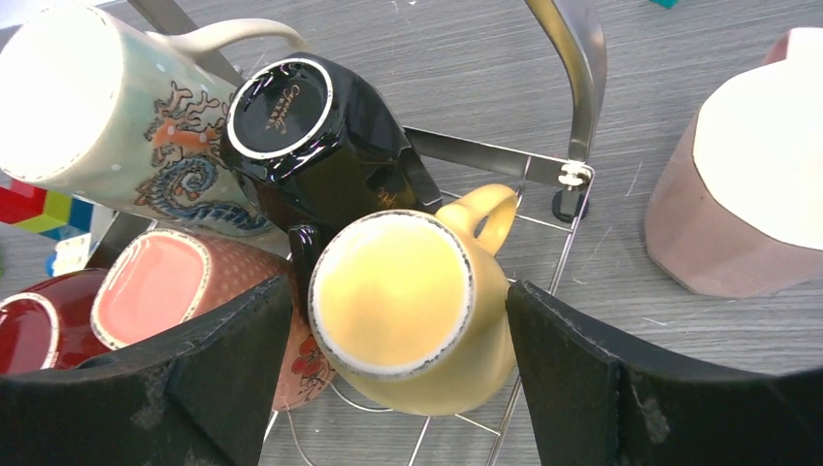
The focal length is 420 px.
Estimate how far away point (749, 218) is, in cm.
15.2
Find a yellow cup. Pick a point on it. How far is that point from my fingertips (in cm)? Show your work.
Where the fingertips would meet: at (398, 289), depth ~ 14.9 cm
Yellow cup: at (410, 283), depth ~ 13.5 cm
Forward = object depth - fingertip depth = 13.5 - 14.9 = -1.4 cm
Right of the fingertips ~ 0.4 cm
Down from the fingertips ~ -0.3 cm
Straight-line distance = sqrt(forward**2 + right**2 + down**2) = sqrt((-1.4)**2 + 0.4**2 + (-0.3)**2) = 1.5 cm
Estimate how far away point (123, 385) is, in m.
0.063
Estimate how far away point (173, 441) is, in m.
0.076
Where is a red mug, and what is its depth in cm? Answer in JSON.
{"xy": [49, 340], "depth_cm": 19.1}
